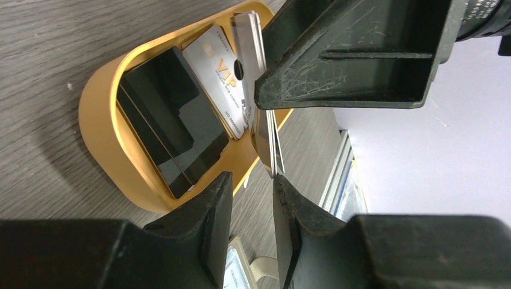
Is the gripper going to be short of the white VIP card at (208, 54) even after moving 46 millimetres in the direction it points? -> Yes.
Should the jaws be shifted right to match up with the oval tan tray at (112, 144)? -> No.
My fingers vs the white VIP card at (208, 54): how far apart, left to right? -> 35 millimetres left.
Please tell me the depth of the oval tan tray as seen from the camera. -> 114 millimetres.
